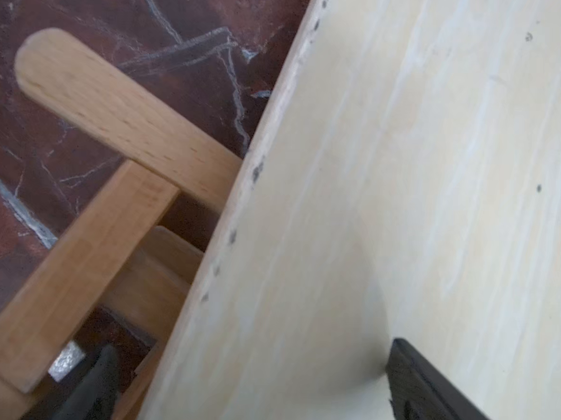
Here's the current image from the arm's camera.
**Question:** how far till the fingertips are even with the board at (469, 204)
Round it.
**Answer:** approximately 3 cm

**Question:** which direction should the robot hand go, and how much, to face the board at (469, 204) straight on
Round it.
**Answer:** 7 cm to the right and 3 cm up

